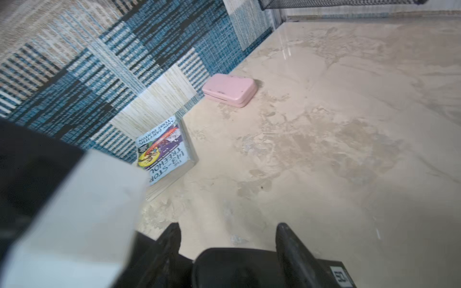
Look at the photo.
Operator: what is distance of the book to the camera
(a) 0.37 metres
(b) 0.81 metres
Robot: (a)
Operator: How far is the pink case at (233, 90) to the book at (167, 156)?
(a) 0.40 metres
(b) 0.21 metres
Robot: (b)
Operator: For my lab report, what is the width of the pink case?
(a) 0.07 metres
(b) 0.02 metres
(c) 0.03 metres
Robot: (a)
